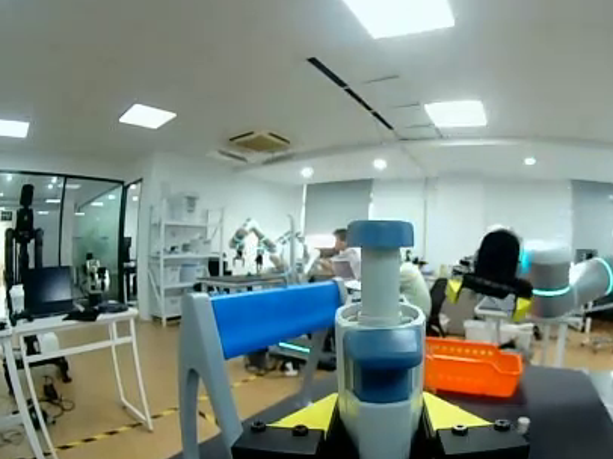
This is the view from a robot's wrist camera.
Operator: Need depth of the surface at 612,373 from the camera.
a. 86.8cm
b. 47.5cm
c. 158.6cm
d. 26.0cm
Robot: c
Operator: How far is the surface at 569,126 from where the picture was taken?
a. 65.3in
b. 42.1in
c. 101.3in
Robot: c
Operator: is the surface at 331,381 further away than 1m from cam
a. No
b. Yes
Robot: a
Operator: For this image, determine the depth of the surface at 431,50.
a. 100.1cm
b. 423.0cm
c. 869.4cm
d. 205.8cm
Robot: d
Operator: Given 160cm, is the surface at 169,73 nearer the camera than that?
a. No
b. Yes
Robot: a
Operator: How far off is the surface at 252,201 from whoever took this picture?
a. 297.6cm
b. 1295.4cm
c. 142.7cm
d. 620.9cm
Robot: d
